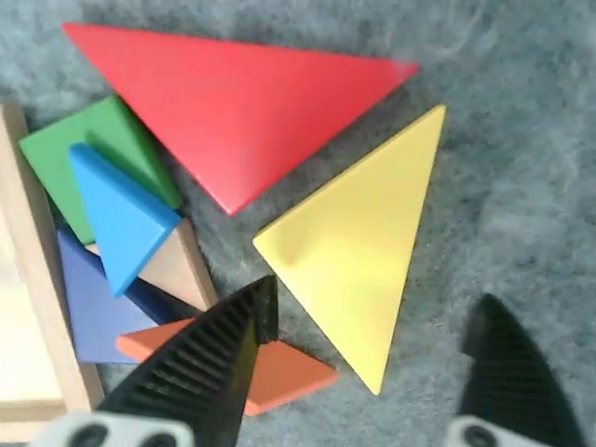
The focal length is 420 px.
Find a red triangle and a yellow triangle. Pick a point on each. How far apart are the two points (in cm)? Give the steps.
Red triangle: pixel (240, 112), depth ≈ 12.0 cm
Yellow triangle: pixel (340, 247), depth ≈ 13.3 cm
Offset across the image ≈ 4.9 cm
Depth offset = 13.3 - 12.0 = 1.3 cm
Total distance = √(offset across the image² + depth offset²) = √(4.9² + 1.3²) = 5.1 cm
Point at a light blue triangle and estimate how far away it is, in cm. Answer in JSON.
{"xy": [131, 223], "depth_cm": 12.2}
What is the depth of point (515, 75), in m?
0.119
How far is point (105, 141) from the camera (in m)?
0.123
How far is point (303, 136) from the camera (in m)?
0.121
